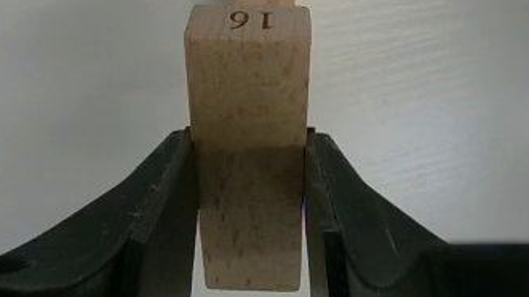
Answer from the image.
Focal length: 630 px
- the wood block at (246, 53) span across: 23 mm
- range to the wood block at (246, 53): 121 mm
